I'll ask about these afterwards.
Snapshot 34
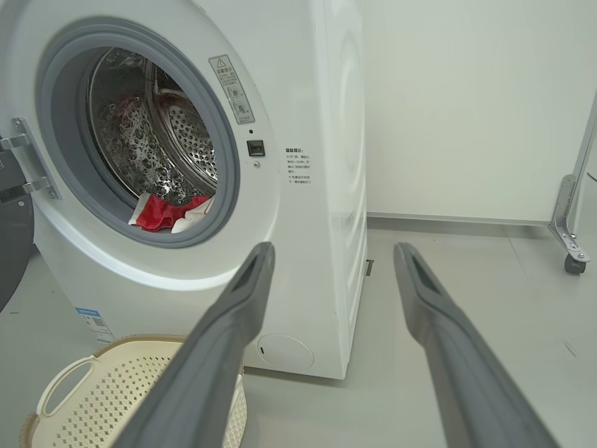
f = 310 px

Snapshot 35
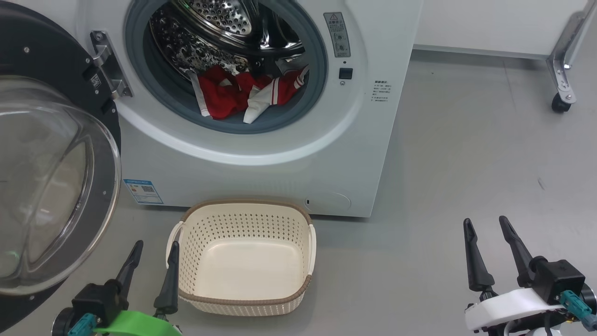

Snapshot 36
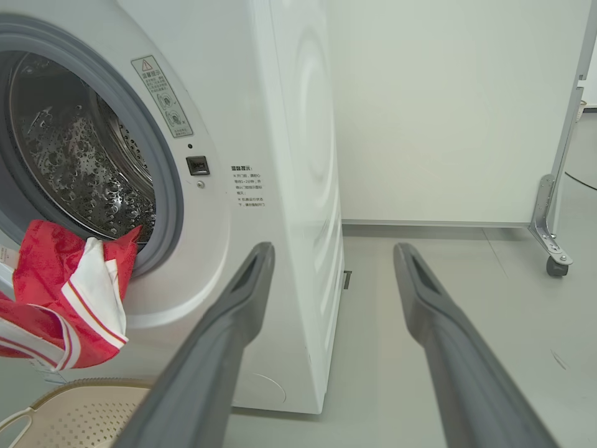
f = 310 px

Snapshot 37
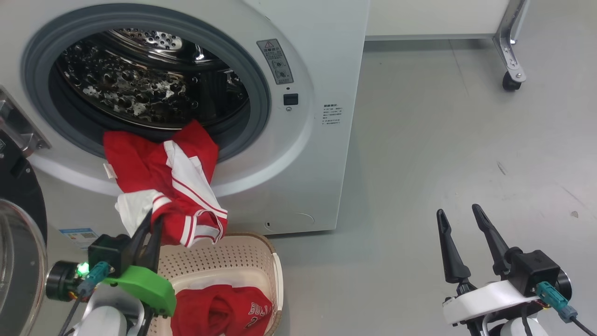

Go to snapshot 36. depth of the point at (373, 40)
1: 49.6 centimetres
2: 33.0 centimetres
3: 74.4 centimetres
3
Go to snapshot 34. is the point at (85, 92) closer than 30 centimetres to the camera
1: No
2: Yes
1
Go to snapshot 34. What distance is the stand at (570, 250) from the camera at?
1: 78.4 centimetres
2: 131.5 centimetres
1
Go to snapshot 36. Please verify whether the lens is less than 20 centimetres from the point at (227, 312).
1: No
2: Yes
2
